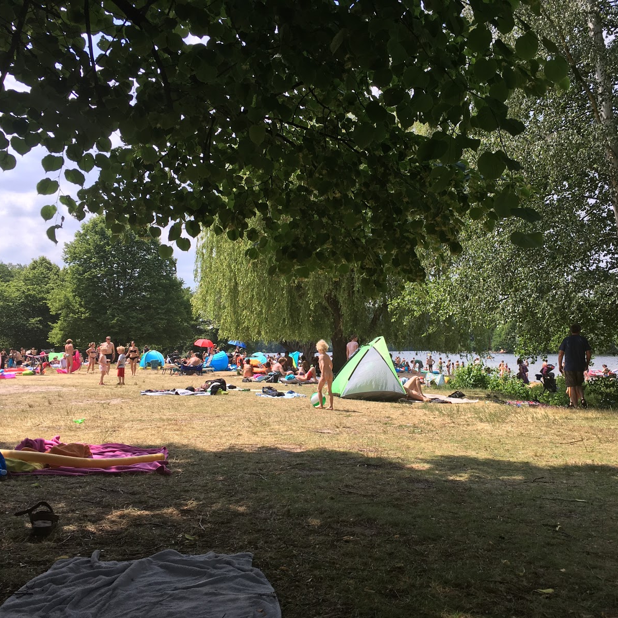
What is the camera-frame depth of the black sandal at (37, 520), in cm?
399.4
